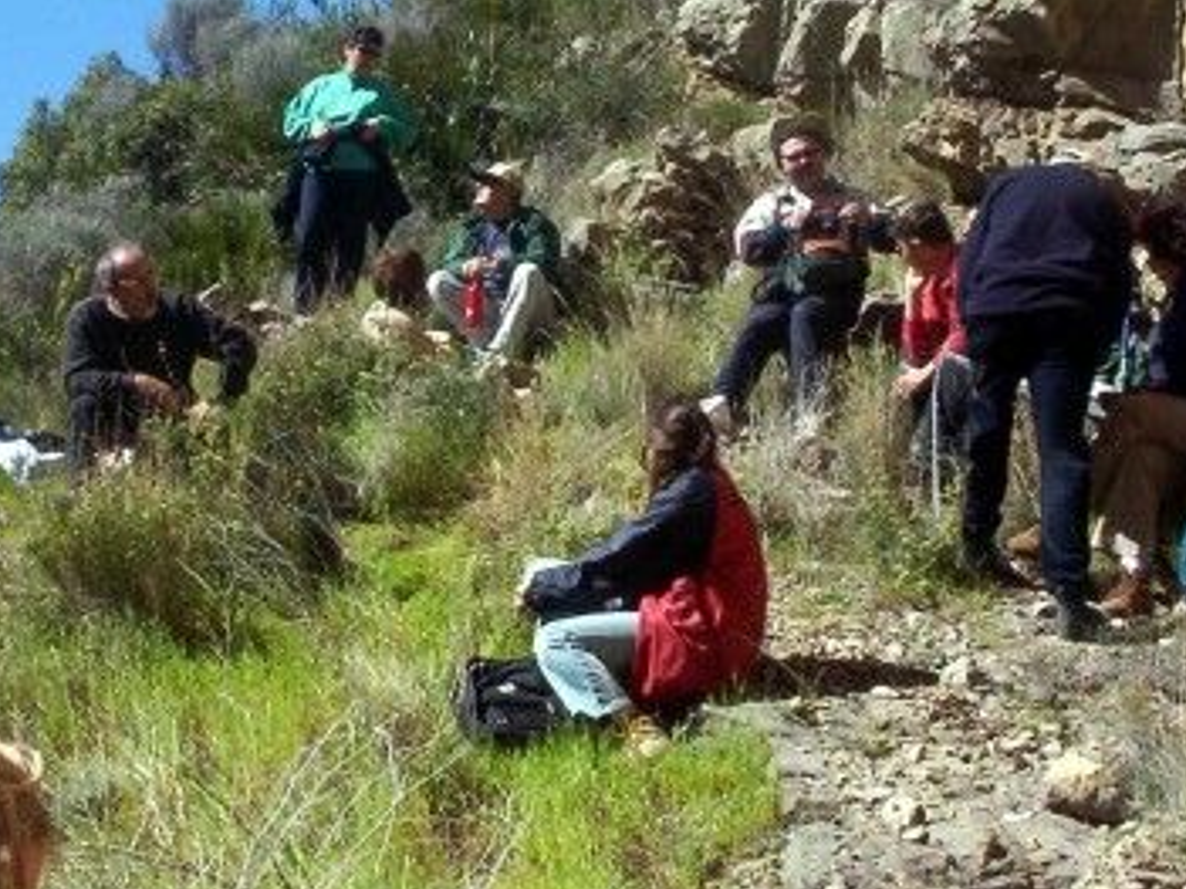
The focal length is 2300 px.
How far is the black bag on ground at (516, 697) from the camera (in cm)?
693.9
